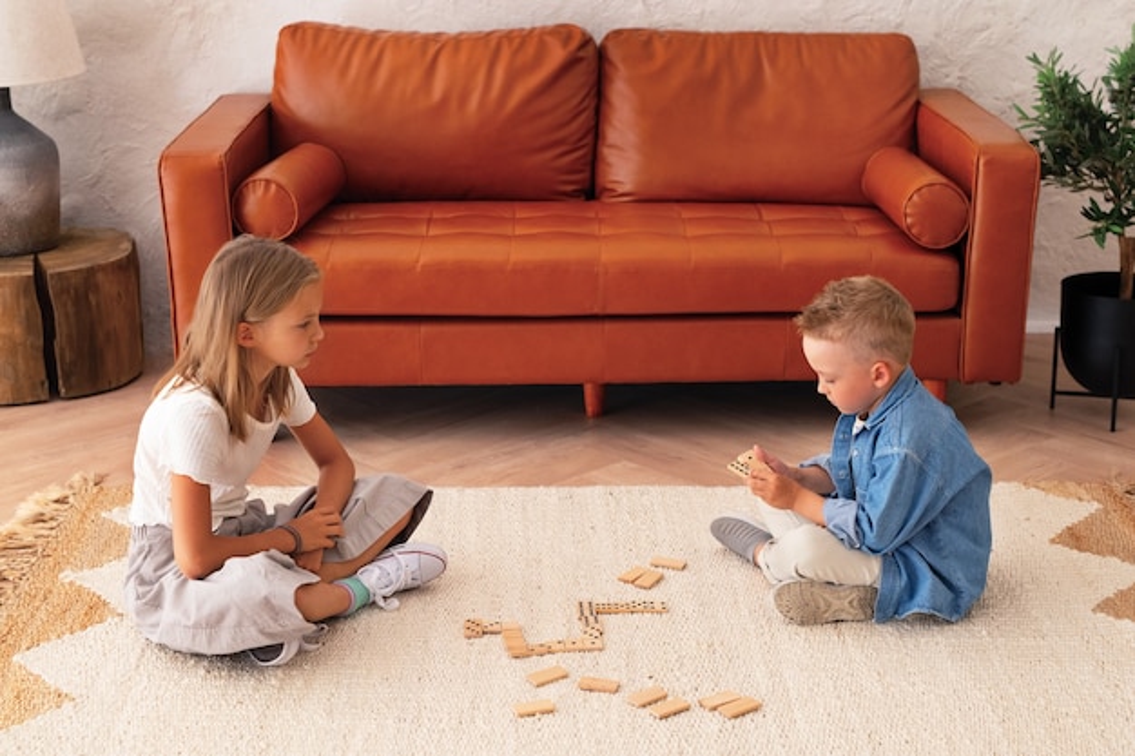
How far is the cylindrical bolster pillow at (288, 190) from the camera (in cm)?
345.5
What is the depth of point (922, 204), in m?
3.451
